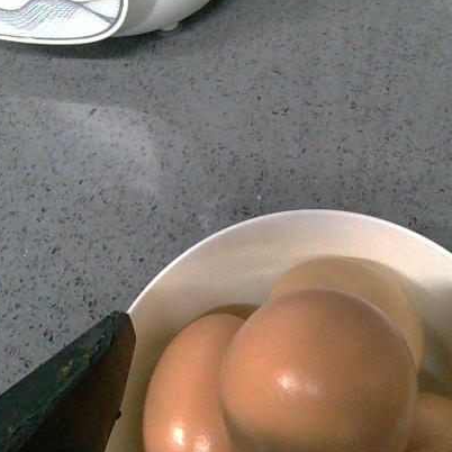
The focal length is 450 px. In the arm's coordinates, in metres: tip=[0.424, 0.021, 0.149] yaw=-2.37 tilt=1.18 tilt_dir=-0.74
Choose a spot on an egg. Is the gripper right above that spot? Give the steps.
Egg: pixel (318, 374)
Going straight down, the gripper lands at: (308, 326)
Error right in the picture ≈ 0.002 m
Error up in the picture ≈ -0.013 m
Picture right, in the arm's axes = (cos(yaw), sin(yaw)) = (cos(-2.37), sin(-2.37)) = (-0.717, -0.697)
Picture up, in the arm's axes = (-sin(yaw), cos(yaw)) = (0.697, -0.717)
Move = error right × picture right + error up × picture up = 0.002 × (-0.717, -0.697) + (-0.013) × (0.697, -0.717) = (-0.010, 0.008) m
Target = tip + move = (0.424, 0.021) + (-0.010, 0.008) = (0.414, 0.029) m
Distance to move = √((-0.010)² + 0.008²) = 0.013 m
Lined up (within 0.02 m)? 0.013 < 0.02, so yes
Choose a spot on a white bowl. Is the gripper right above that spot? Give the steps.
White bowl: pixel (235, 265)
Going straight down, the gripper lands at: (308, 326)
Error right in the picture ≈ -0.024 m
Error up in the picture ≈ 0.036 m
Picture right, in the arm's axes = (cos(yaw), sin(yaw)) = (cos(-2.37), sin(-2.37)) = (-0.717, -0.697)
Picture up, in the arm's axes = (-sin(yaw), cos(yaw)) = (0.697, -0.717)
Move = error right × picture right + error up × picture up = -0.024 × (-0.717, -0.697) + 0.036 × (0.697, -0.717) = (0.042, -0.009) m
Target = tip + move = (0.424, 0.021) + (0.042, -0.009) = (0.466, 0.012) m
Distance to move = √(0.042² + (-0.009)²) = 0.043 m
Lined up (within 0.02 m)? 0.043 ≥ 0.02, so no
